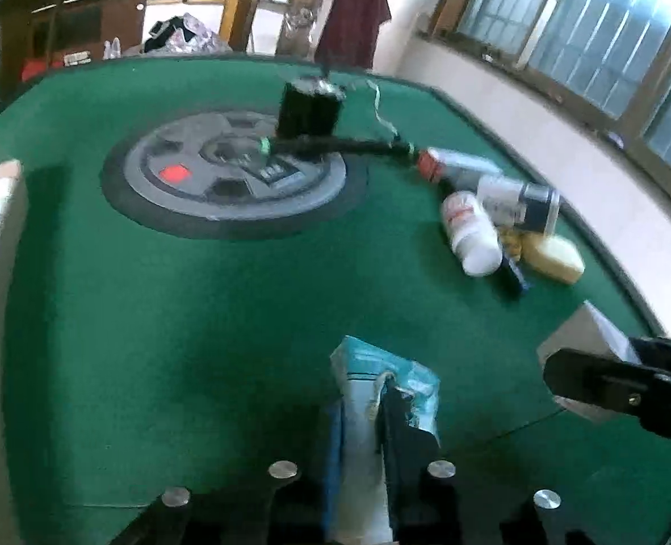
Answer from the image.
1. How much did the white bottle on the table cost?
The photo can't show its price.
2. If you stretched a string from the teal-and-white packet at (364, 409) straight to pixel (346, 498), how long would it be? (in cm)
3.1
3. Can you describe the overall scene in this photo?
A green-topped table with a round grey and black panel in its middle fills most of the view, with a white bottle, some boxes and other small items along its right side. Black gripper parts are in the foreground, around a teal-and-white packet. Windows and some household clutter can be seen in the background.
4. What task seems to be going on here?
A gripper seems to be picking up or holding a small packet over a table.
